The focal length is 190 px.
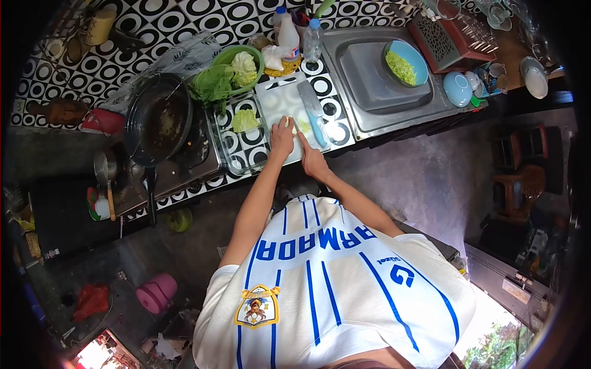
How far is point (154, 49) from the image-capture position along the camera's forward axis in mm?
398

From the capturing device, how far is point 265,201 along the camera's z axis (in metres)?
0.470

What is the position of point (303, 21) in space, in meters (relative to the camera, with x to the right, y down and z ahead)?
(0.033, -0.544, 0.487)

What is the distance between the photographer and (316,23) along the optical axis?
41.9 cm

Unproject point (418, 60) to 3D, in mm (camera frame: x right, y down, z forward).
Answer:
(502, -476, 527)

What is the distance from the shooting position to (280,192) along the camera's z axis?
1.477m

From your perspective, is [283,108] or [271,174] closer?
[271,174]

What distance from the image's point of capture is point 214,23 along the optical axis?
0.421m

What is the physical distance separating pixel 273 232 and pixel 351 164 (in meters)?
1.256

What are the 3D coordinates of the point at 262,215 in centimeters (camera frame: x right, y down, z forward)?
(-7.8, 9.0, 44.8)

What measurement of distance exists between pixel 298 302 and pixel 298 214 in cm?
27.3

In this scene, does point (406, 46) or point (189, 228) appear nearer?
point (406, 46)

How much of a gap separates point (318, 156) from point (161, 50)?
68.3 cm

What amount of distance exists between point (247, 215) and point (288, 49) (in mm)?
534

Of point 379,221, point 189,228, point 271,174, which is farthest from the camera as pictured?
point 189,228

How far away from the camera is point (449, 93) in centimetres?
63.1

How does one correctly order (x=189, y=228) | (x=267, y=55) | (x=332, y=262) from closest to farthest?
(x=332, y=262) → (x=267, y=55) → (x=189, y=228)

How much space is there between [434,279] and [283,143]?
521 mm

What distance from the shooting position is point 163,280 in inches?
53.32

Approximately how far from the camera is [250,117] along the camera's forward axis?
66.6cm

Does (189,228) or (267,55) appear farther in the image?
(189,228)

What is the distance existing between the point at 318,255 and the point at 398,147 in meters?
1.590

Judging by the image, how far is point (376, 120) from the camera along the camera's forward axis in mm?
680
